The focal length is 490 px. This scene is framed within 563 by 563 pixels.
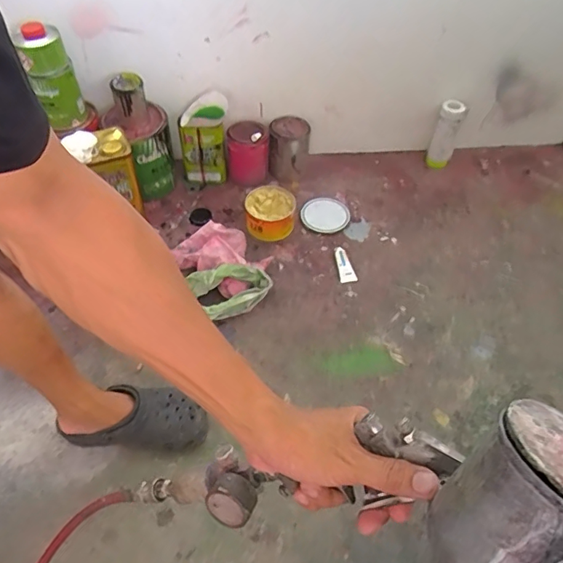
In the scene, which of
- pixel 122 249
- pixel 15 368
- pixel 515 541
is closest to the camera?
pixel 515 541

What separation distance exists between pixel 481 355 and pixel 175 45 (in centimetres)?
104.3

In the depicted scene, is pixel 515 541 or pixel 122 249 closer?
pixel 515 541

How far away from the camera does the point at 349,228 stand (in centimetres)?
128.9

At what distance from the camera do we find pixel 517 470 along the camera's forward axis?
261 mm

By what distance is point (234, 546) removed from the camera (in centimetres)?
81.3

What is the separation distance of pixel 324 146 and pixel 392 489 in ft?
4.379

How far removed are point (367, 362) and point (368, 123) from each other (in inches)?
34.53

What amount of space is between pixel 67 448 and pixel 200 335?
0.676 meters

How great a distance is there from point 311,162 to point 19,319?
3.445 feet

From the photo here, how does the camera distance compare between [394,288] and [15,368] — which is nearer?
[15,368]

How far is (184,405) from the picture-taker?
919 mm

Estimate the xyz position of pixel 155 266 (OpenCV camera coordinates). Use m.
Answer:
(-0.093, -0.011, 0.363)

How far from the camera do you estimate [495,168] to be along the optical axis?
1.539 metres

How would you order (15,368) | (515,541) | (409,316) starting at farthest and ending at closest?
(409,316), (15,368), (515,541)

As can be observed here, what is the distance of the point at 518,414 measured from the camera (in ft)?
0.928

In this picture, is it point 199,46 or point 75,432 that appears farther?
point 199,46

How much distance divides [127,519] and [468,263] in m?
0.945

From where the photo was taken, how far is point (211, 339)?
1.237ft

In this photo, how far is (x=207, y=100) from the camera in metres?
1.294

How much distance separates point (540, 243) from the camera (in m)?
1.246

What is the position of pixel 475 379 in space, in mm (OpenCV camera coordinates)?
(400, 203, 1028)

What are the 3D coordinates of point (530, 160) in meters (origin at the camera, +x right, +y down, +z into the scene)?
(0.773, -0.377, 1.572)
